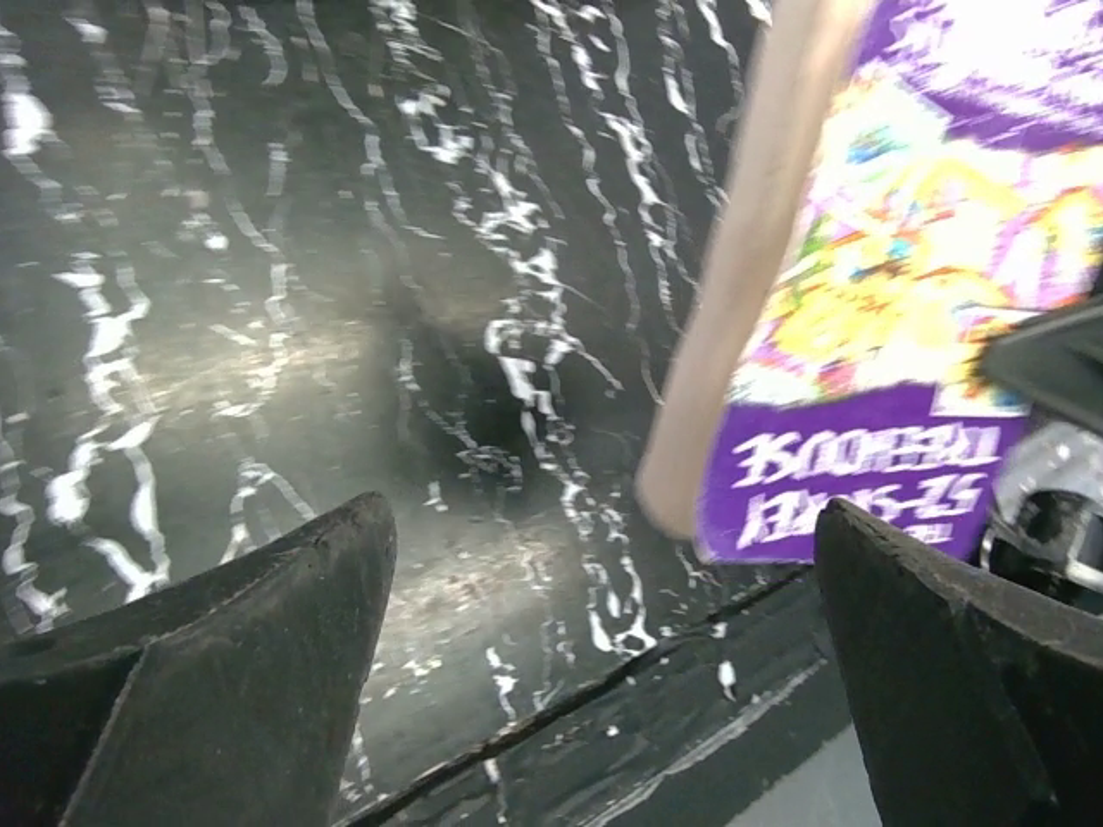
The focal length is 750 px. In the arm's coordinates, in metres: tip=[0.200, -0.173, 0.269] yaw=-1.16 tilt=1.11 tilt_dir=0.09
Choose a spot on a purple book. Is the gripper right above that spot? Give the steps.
Purple book: at (1000, 102)
Where the gripper would land: (318, 516)
Offset right in the image ≈ 0.134 m
Offset up in the image ≈ 0.125 m
Image right, in the arm's axes = (cos(yaw), sin(yaw)) = (cos(-1.16), sin(-1.16)) = (0.399, -0.917)
Image up, in the arm's axes = (-sin(yaw), cos(yaw)) = (0.917, 0.399)
Move = offset right * image right + offset up * image up = 0.134 * (0.399, -0.917) + 0.125 * (0.917, 0.399) = (0.168, -0.073) m
Target = tip + move = (0.200, -0.173) + (0.168, -0.073) = (0.368, -0.246) m
Length of the move = sqrt(0.168^2 + (-0.073)^2) = 0.183 m
Lined up (within 0.02 m)? 0.183 >= 0.02, so no
